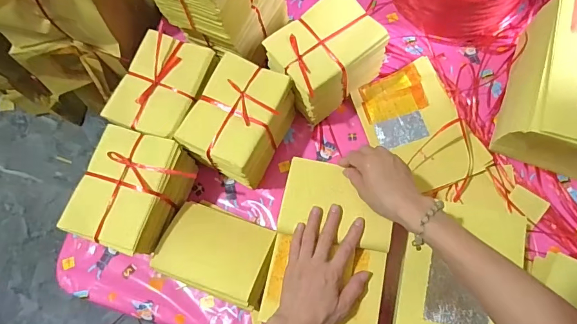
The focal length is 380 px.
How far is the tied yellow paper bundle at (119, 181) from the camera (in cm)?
59.6
